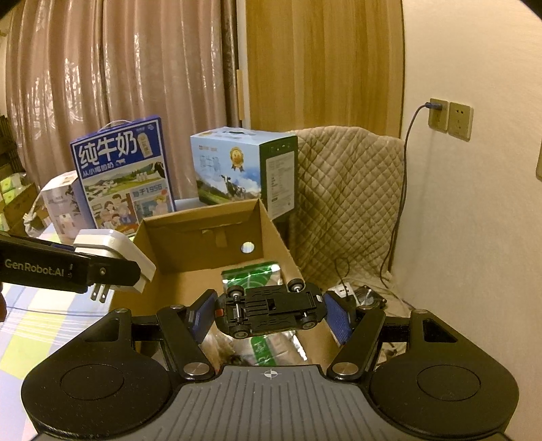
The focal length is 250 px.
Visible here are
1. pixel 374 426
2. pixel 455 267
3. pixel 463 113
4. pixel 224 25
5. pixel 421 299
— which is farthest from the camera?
pixel 224 25

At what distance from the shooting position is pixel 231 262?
1.581 feet

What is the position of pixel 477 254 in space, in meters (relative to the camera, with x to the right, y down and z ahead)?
(0.515, 0.050, 0.474)

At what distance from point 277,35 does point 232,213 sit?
52.3 centimetres

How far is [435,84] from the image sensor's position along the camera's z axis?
503mm

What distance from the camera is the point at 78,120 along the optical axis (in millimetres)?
1188

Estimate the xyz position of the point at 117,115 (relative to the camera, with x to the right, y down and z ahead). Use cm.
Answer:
(-93.0, -72.8, 122.3)

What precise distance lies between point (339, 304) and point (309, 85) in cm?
68.8

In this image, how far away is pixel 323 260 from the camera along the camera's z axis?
2.712 ft

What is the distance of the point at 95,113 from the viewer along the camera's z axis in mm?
1197

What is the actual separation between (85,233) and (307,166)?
24.49 inches

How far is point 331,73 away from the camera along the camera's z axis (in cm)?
60.9

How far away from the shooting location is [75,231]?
0.535m

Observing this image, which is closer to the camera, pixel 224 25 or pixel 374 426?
pixel 374 426

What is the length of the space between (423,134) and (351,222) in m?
0.366

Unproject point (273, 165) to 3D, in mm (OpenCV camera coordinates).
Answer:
(8, -146, 526)

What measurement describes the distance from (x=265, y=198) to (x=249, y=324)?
0.444m

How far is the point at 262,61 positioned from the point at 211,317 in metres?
0.684

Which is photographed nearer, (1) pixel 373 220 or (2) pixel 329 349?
(2) pixel 329 349

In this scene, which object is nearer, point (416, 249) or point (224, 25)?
point (416, 249)

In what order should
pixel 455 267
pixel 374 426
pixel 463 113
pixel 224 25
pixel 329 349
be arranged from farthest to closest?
pixel 224 25, pixel 455 267, pixel 463 113, pixel 329 349, pixel 374 426

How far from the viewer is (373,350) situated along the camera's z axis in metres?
0.065

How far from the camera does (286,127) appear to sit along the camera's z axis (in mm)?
684
